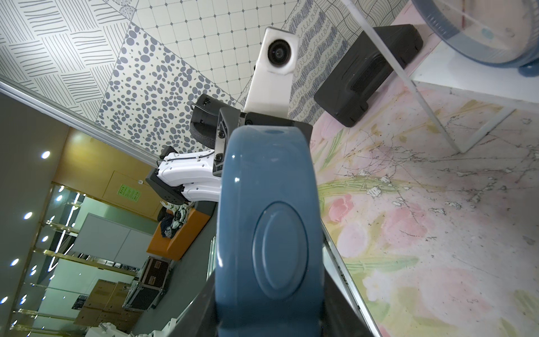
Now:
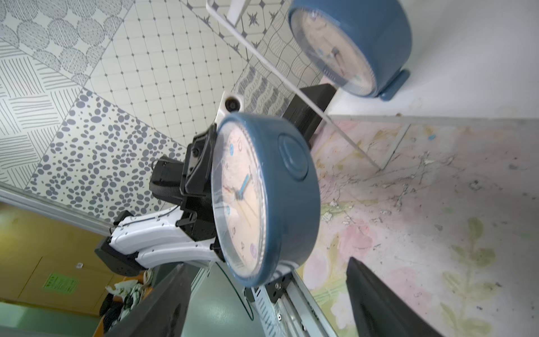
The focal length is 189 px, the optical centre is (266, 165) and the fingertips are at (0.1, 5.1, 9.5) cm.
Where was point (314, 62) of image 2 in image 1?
[415, 1]
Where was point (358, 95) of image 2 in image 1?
[478, 61]
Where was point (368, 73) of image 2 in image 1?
[520, 32]
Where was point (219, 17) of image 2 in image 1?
out of view
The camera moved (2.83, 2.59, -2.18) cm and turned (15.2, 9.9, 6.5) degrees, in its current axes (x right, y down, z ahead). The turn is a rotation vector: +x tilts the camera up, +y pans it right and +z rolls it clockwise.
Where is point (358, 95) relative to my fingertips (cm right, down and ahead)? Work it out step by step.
Same point in image 1: (478, 61)
Lens distortion: small
Corrected for the turn = (478, 61) rotated by (-15.2, -9.9, -6.5) degrees = (393, 113)
Parallax in x = 393 - 358 = 35 px
Pixels from centre = 393 - 266 = 127 px
Depth = (focal length * move right - pixels from centre * move ahead) / parallax = (189 * 2.83 - 127 * (-2.18)) / 35 = (534.87 - (-276.86)) / 35 = 811.73 / 35 = 23.2 cm
Right of the camera ~ 11.3 cm
Down from the camera ~ -7.9 cm
Offset = (right, down, depth) - fingertips = (11.3, -7.9, 23.2) - (0.1, 5.1, 9.5) = (11.2, -13.0, 13.7) cm
Between the fingers? no
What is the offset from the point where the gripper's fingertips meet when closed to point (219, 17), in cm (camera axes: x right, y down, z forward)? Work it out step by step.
Same point in image 1: out of view, so can't triangulate
Depth ~ 21.0 cm
Right of the camera ~ -5.3 cm
Down from the camera ~ -15.3 cm
Offset = (right, down, depth) - fingertips = (-5.3, -15.3, 21.0) - (0.1, 5.1, 9.5) = (-5.4, -20.4, 11.5) cm
Between the fingers? no
